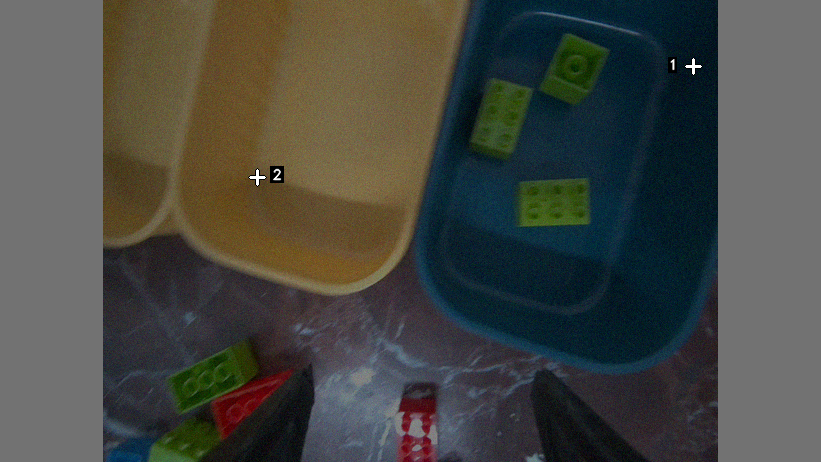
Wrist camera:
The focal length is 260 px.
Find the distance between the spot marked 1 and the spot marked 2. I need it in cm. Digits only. 34.1
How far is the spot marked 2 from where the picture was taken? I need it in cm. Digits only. 23.3
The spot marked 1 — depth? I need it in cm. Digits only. 17.4
